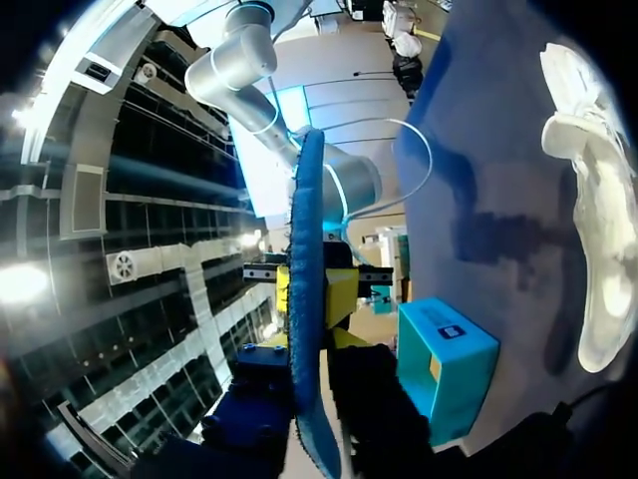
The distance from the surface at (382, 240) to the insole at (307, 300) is 1.9 m.
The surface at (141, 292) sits 2.9 m from the camera.
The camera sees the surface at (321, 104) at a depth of 1.9 m.
